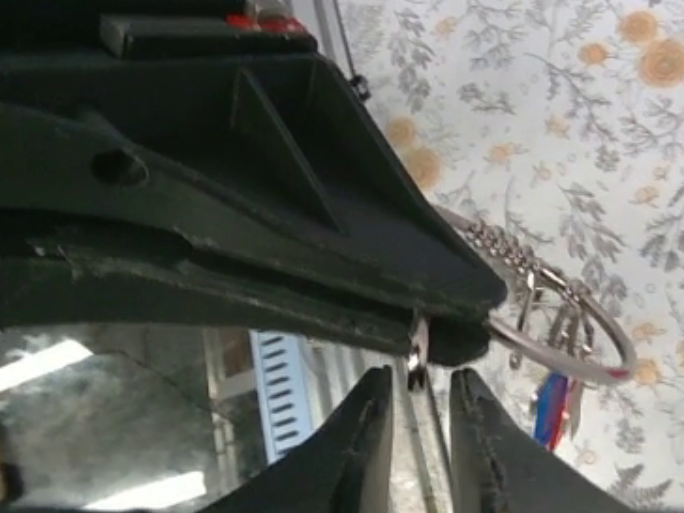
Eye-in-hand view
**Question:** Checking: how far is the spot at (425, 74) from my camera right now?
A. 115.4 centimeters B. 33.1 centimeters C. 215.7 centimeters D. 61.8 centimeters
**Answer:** D

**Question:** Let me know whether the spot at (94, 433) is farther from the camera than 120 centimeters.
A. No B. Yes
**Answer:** A

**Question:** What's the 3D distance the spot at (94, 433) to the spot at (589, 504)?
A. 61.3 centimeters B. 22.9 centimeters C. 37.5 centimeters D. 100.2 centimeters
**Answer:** A

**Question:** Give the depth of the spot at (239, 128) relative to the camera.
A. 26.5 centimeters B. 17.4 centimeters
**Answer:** B

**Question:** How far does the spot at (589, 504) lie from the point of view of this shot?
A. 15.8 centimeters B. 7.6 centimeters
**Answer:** B

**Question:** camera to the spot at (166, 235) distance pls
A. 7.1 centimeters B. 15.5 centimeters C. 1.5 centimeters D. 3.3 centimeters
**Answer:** B

